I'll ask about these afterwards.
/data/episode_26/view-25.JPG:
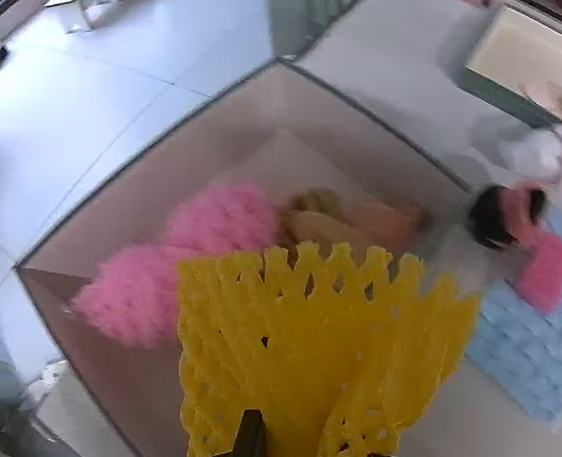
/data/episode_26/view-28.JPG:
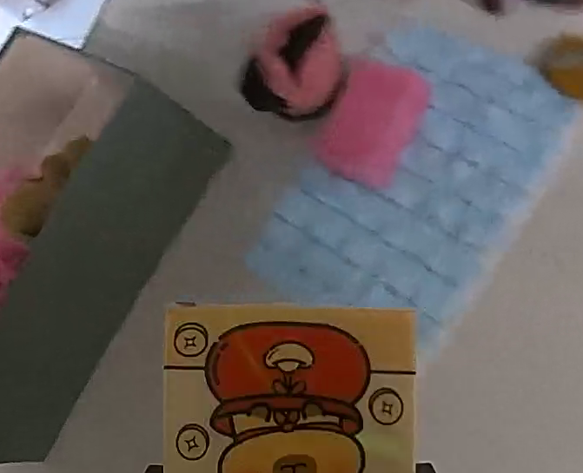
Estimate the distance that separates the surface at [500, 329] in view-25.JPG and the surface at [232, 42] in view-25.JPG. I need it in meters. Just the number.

1.36

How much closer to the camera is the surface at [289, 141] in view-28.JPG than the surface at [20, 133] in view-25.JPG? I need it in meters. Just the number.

1.00

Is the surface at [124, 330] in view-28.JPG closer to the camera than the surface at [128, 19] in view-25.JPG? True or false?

true

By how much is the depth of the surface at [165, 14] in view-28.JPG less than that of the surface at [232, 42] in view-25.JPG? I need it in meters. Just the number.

0.96

